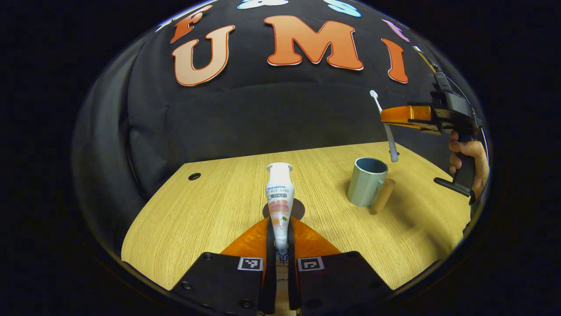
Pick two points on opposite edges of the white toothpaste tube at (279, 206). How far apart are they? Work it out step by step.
Actual size ~ 2.3 cm
Endpoints: (268, 206), (291, 208)
Size in the image = sqrt((291 - 268)**2 + (208 - 206)**2) = 23 px
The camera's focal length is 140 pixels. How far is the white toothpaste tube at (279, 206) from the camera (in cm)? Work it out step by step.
Depth = focal length * actual size / size in the image = 140 * 2.3 / 23 = 14.0 cm
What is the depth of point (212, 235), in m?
0.243
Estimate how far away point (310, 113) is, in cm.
52.9
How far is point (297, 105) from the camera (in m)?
0.507
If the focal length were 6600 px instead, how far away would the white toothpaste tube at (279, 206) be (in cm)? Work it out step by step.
Depth = focal length * actual size / size in the image = 6600 * 2.3 / 23 = 660.0 cm
